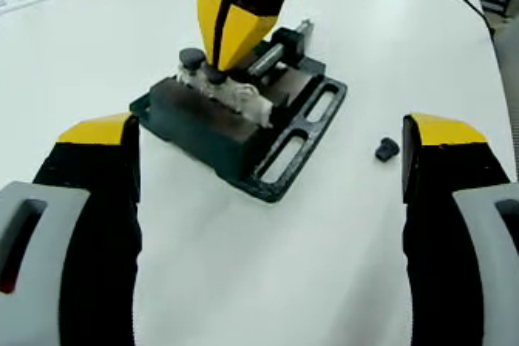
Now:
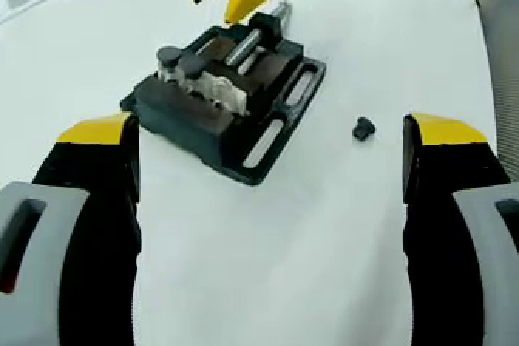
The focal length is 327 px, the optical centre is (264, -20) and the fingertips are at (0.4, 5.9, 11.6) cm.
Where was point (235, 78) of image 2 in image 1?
[260, 87]
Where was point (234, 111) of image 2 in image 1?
[256, 122]
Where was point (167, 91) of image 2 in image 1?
[185, 96]
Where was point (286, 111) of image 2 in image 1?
[307, 128]
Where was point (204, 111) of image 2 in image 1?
[225, 120]
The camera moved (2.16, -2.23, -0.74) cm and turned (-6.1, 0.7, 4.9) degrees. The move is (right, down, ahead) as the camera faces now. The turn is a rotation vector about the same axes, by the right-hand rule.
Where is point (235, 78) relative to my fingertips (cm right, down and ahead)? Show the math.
Match in image 1: (260, 87)
Lens distortion: small
Without the rotation = (260, 87) rotated by (6.1, -0.7, -4.9) degrees = (264, 50)
Disparity in x = 264 - 235 = 29 px
Pixels from centre = 264 - 264 = 0 px
Depth = (focal length * move right - pixels from centre * move ahead) / disparity = (327 * 2.16 - 0 * (-0.74)) / 29 = (706.32 - 0) / 29 = 706.32 / 29 = 24.4 cm
Right of the camera: about -2.2 cm
Down from the camera: about 7.5 cm
Offset = (right, down, depth) - fingertips = (-2.2, 7.5, 24.4) - (0.4, 5.9, 11.6) = (-2.6, 1.6, 12.8) cm
Between the fingers? no
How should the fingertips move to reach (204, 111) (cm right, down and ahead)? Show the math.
Match in image 1: (225, 120)
Lens distortion: too large to triangulate
Depth: about 21.0 cm
Right of the camera: about -4.1 cm
Down from the camera: about 9.1 cm
Offset = (right, down, depth) - fingertips = (-4.1, 9.1, 21.0) - (0.4, 5.9, 11.6) = (-4.5, 3.2, 9.4) cm
Between the fingers? no
